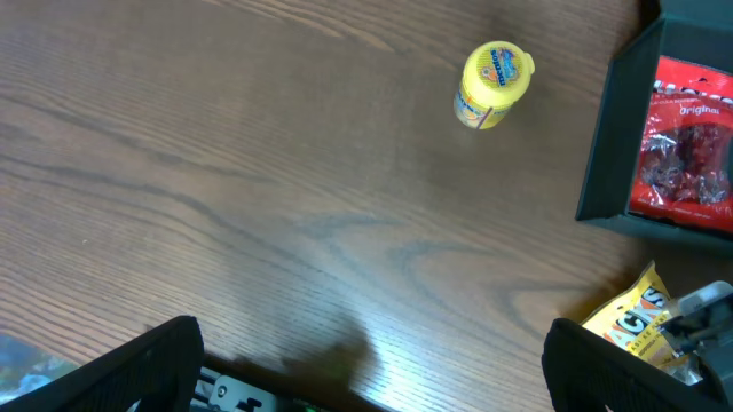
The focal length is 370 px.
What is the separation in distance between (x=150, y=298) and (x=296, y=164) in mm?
221

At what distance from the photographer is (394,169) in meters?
0.405

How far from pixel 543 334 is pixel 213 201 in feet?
1.245

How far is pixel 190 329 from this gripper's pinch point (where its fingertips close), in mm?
46

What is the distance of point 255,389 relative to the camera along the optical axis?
0.365m

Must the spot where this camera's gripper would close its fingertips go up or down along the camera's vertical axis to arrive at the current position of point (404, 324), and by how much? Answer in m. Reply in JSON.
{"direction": "down", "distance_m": 0.090}

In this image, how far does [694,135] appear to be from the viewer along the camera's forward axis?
34.4 centimetres

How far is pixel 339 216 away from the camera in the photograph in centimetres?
40.4

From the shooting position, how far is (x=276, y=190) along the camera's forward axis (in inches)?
16.24

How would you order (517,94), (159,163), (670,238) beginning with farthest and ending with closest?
(159,163) > (670,238) > (517,94)

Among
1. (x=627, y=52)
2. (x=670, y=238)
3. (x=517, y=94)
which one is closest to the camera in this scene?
(x=517, y=94)

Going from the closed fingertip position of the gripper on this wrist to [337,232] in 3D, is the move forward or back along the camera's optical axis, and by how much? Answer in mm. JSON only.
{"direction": "forward", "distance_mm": 308}

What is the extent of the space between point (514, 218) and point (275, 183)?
0.855 feet

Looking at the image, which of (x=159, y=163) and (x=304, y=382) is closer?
(x=304, y=382)

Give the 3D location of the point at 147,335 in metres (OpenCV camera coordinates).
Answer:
(-0.049, 0.029, 0.081)

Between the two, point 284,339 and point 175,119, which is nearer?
point 284,339

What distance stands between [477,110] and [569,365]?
11.70 inches

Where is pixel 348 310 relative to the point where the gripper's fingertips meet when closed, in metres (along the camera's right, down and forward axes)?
(-0.021, 0.077, 0.299)

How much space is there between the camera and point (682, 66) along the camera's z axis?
0.355 meters

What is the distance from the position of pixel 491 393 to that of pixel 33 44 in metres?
0.669

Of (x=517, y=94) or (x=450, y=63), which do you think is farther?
(x=450, y=63)

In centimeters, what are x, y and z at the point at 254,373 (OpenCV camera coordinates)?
(-12.2, 17.9, 39.5)

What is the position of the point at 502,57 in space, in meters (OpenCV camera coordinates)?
(0.112, -0.125, 0.313)

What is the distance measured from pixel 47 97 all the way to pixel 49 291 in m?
0.232

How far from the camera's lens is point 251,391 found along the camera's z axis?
14.34 inches

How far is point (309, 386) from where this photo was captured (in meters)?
0.389

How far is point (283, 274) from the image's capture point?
0.403 meters
